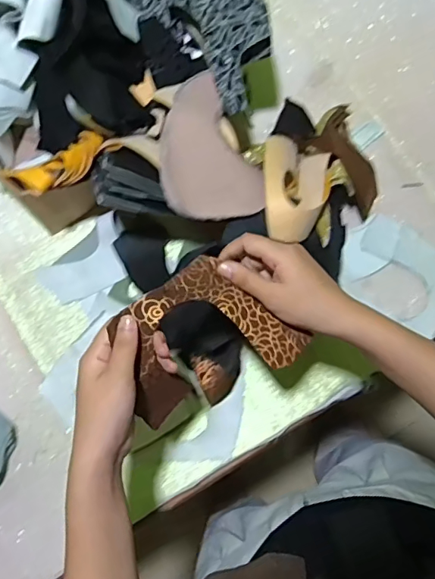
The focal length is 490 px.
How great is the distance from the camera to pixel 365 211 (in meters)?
0.606

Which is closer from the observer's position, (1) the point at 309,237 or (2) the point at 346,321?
(2) the point at 346,321

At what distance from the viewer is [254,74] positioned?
63.8 cm

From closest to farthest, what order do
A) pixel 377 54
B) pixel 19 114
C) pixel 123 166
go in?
pixel 123 166 < pixel 19 114 < pixel 377 54

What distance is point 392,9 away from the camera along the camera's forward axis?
0.670 m

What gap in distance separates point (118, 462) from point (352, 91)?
0.553m

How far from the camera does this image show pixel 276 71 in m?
0.678

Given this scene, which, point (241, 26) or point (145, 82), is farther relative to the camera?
point (145, 82)

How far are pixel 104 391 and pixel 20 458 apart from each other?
267 millimetres

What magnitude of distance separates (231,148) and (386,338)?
25.3cm

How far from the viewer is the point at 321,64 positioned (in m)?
0.671

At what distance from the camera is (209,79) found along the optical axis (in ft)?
1.723

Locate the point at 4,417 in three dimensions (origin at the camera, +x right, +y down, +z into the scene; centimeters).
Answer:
(-24.8, 14.9, 56.6)

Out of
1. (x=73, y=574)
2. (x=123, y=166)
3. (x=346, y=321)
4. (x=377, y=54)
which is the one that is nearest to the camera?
(x=73, y=574)

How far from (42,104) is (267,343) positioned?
14.92 inches

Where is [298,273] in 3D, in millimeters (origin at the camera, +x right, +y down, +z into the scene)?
(67, -13, 404)

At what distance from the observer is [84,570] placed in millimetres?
344

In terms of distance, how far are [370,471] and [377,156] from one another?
0.391 metres

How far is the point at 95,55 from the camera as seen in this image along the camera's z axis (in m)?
0.533

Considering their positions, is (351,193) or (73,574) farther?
(351,193)

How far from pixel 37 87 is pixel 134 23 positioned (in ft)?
0.445

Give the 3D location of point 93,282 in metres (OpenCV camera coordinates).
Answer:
(-0.151, -0.009, 0.598)

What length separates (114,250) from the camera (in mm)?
602
